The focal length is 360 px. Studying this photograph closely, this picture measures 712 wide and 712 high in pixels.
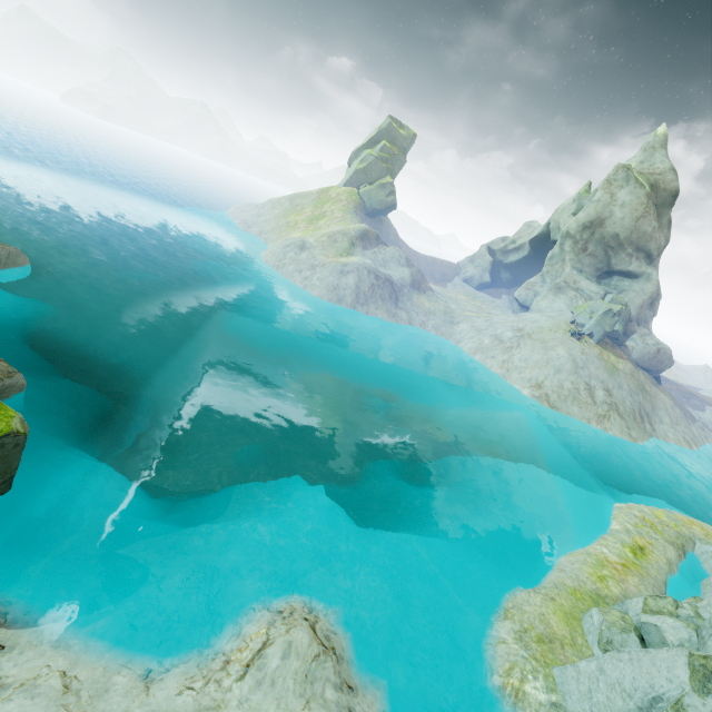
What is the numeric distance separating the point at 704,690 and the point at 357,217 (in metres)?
60.0

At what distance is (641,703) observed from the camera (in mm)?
8820

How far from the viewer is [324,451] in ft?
94.7

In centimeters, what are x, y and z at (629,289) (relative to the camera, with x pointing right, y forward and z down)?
(3517, 4584, -852)

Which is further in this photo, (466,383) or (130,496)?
(466,383)

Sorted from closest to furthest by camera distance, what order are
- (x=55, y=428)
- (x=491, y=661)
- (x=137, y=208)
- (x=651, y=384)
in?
(x=491, y=661) < (x=55, y=428) < (x=651, y=384) < (x=137, y=208)

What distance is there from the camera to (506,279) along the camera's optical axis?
6675cm

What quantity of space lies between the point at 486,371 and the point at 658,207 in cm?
3437

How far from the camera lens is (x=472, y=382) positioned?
127 feet

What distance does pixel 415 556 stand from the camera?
45.3ft

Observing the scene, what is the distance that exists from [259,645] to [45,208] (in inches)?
2616

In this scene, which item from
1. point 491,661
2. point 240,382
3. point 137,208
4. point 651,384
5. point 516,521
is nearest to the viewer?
point 491,661

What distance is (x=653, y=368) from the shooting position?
43.2m

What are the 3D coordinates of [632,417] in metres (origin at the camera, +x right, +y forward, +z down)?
(28.83, 37.12, 6.44)

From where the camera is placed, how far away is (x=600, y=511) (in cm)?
2220

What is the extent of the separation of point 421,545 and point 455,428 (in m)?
18.7

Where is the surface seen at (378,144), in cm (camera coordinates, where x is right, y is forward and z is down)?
(411, 6419, -3821)

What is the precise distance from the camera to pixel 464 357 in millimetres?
41406

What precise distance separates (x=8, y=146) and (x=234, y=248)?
6813cm

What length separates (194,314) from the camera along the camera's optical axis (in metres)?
38.0

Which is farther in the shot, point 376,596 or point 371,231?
point 371,231

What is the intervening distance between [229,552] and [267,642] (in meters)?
3.32
